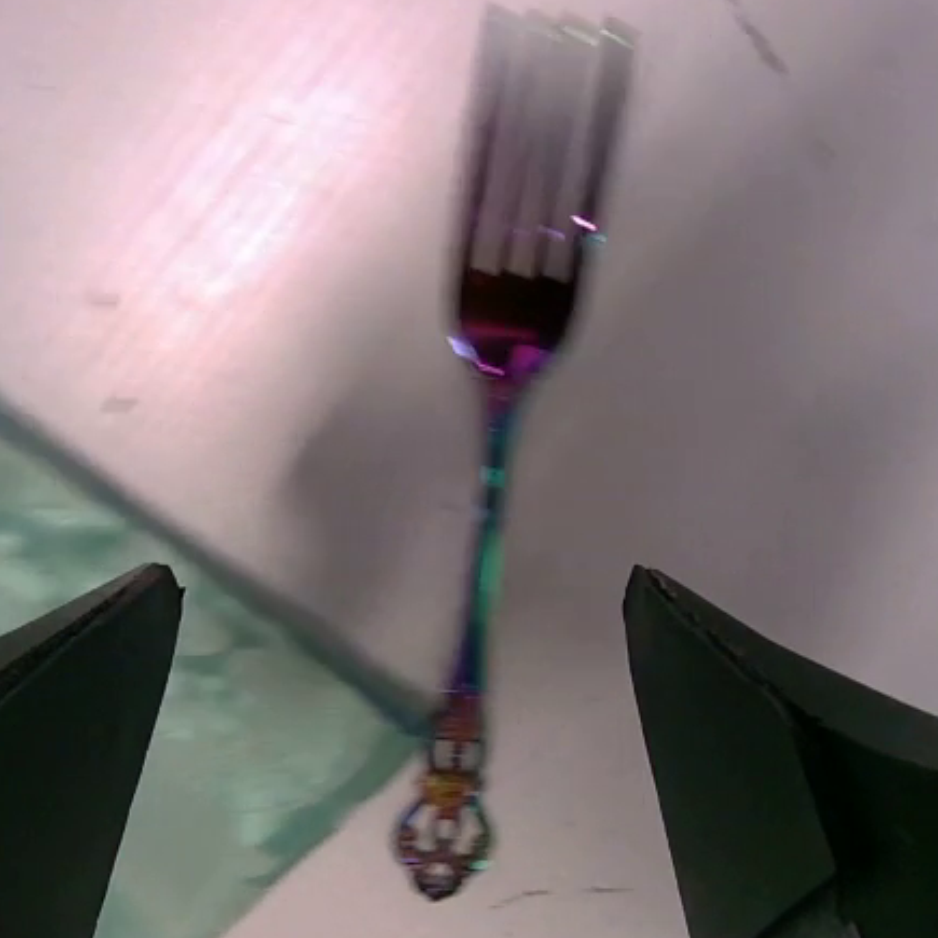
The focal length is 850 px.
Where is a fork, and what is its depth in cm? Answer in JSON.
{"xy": [548, 78], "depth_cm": 15.7}
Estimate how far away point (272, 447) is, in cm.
18.3
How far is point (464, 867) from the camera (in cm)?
22.2
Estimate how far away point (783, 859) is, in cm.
8.5
